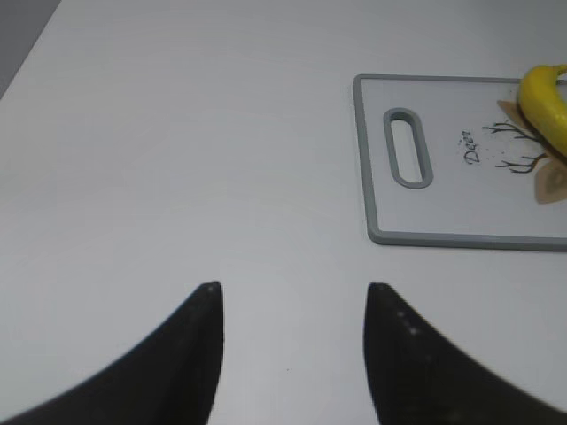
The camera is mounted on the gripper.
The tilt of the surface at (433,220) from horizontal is 1 deg.
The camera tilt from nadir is 34 deg.
